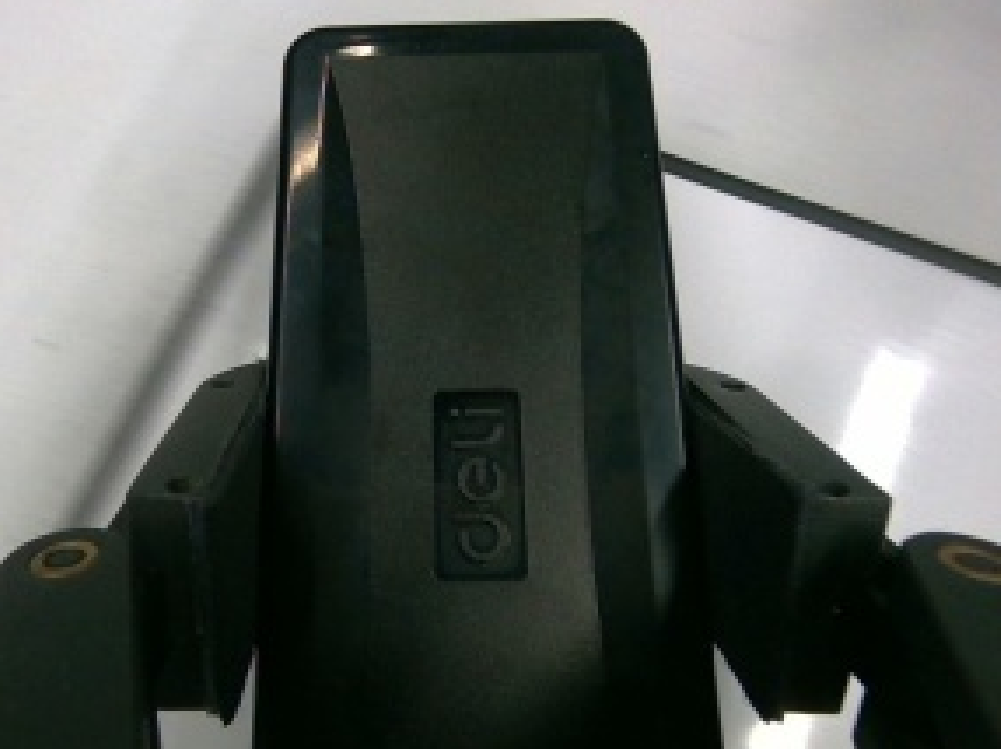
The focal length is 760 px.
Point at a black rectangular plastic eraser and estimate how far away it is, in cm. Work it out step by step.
Location: (488, 645)
Edges: (274, 406), (677, 406)
Size in the image = 677 - 274 = 403 px
Real size ≈ 4.3 cm
Distance from the camera = focal length × real size / size in the image = 760 × 4.3 / 403 = 8.1 cm
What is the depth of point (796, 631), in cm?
6.6
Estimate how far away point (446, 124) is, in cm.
8.9
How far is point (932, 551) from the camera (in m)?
0.062
